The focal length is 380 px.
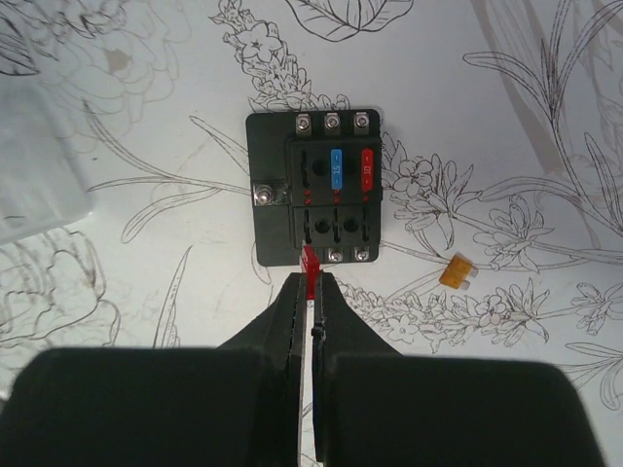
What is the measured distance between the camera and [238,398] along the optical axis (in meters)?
0.034

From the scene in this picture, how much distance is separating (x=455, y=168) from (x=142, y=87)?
0.173m

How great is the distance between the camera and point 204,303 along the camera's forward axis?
0.765ft

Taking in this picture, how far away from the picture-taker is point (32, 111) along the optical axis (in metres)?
0.198

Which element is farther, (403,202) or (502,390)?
(403,202)

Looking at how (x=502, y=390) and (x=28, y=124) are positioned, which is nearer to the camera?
(x=502, y=390)

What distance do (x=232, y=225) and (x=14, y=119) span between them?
125mm

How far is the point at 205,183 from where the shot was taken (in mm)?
212

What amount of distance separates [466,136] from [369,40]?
73mm

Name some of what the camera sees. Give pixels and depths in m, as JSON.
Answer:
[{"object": "fuse box", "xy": [316, 190], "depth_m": 0.194}, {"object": "red fuse", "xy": [310, 264], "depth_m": 0.140}]

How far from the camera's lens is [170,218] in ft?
0.713

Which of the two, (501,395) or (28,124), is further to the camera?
(28,124)

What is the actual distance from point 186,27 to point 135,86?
0.130ft

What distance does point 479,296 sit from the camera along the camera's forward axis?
23.7 centimetres

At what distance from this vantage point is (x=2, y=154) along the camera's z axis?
203 mm

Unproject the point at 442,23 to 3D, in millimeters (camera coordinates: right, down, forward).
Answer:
(65, -107, 192)

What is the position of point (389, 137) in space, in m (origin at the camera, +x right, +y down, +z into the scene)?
(0.041, -0.053, 0.207)

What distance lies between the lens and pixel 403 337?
0.244 meters
